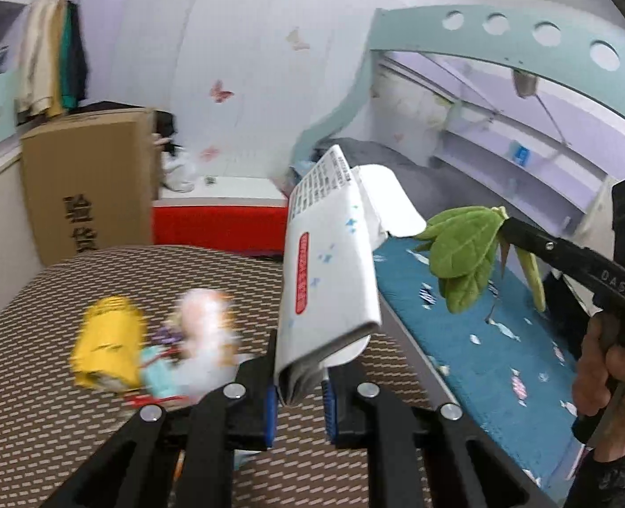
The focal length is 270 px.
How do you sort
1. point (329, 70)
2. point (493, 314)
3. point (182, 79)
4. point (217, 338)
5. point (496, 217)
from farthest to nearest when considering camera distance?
point (329, 70)
point (182, 79)
point (493, 314)
point (217, 338)
point (496, 217)

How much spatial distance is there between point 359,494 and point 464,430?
7.70 inches

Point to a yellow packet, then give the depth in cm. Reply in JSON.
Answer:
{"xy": [112, 346], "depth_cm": 17.8}

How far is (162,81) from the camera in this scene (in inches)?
40.40

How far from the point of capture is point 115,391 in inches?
7.01

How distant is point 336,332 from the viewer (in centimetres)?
7.2

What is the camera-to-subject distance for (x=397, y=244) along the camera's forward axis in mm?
1243

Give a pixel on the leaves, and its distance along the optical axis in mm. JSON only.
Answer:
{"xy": [464, 252], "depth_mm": 172}

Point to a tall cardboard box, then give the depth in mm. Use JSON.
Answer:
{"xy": [87, 186], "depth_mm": 603}

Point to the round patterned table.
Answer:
[29, 408]

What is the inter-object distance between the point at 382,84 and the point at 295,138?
69.5 cm

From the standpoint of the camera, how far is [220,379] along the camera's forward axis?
0.660ft

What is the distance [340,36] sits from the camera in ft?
3.97

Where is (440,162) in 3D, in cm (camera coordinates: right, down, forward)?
(102.2, -73.5, 193.4)

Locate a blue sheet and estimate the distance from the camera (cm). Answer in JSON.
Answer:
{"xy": [496, 350], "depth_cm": 78.6}

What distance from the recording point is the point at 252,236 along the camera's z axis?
140.1 centimetres

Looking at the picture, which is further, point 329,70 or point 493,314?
point 329,70

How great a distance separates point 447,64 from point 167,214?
163.5 cm

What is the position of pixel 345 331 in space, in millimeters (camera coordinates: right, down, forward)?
(9, 20, 70)

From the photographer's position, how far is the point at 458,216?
18.2 centimetres

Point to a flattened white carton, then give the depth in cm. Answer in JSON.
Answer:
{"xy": [331, 275], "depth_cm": 8.3}

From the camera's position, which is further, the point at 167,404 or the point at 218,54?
the point at 218,54

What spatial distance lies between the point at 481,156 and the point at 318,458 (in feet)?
6.70
